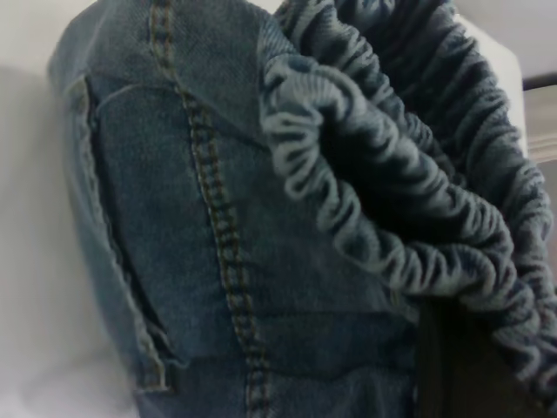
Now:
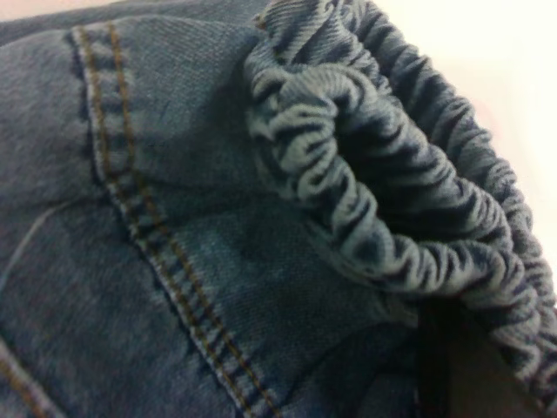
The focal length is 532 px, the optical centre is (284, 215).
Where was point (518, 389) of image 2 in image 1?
on the gripper
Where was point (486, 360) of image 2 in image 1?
on the gripper
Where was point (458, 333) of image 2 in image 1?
on the gripper
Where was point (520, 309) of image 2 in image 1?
moved
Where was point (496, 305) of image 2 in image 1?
on the gripper
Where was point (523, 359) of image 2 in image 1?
on the gripper
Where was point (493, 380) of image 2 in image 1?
on the gripper
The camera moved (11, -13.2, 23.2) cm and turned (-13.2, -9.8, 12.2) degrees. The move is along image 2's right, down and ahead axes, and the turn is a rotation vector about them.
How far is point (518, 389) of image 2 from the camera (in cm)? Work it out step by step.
Same point in image 1: it moves with the camera, so can't triangulate
Estimated depth ≈ 8.9 cm
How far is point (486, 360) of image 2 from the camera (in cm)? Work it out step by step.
Same point in image 1: it moves with the camera, so can't triangulate
Estimated depth ≈ 9.8 cm
